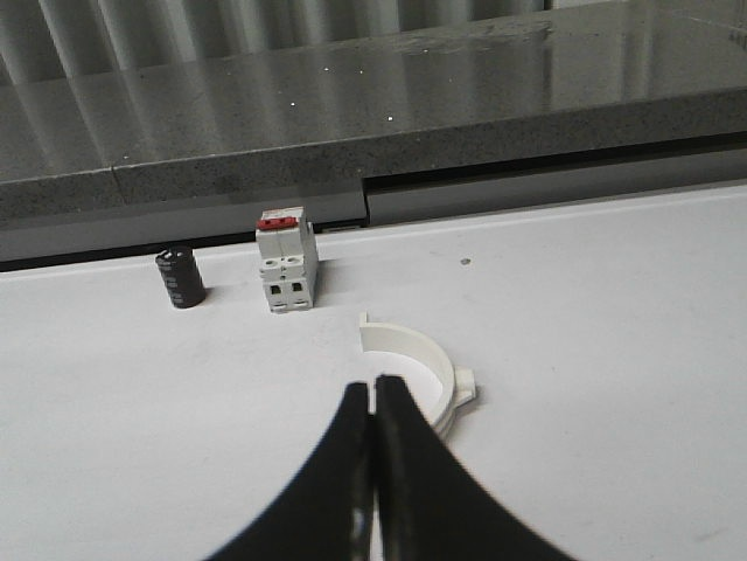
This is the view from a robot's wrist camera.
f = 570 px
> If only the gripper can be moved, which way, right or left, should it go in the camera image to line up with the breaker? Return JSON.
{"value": "left"}
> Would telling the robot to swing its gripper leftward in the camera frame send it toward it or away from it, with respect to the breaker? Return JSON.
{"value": "toward it"}
